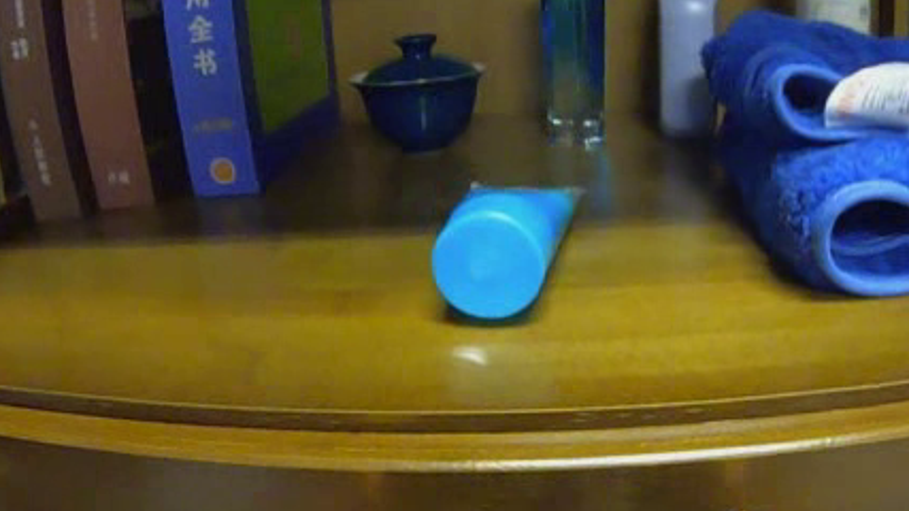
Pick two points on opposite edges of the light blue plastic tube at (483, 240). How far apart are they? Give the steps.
Actual size ≈ 3.1 cm
Opposite edges: (444, 226), (552, 267)
Size in pixels = sqrt((552 - 444)^2 + (267 - 226)^2) = 116 px
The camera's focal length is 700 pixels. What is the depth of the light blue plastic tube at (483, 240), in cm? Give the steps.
Depth = focal length * actual size / size in pixels = 700 * 3.1 / 116 = 18.7 cm
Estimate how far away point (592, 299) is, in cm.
20.7
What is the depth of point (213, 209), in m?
0.30
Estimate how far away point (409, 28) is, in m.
0.44
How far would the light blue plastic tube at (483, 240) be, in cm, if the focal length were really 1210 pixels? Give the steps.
Depth = focal length * actual size / size in pixels = 1210 * 3.1 / 116 = 32.3 cm
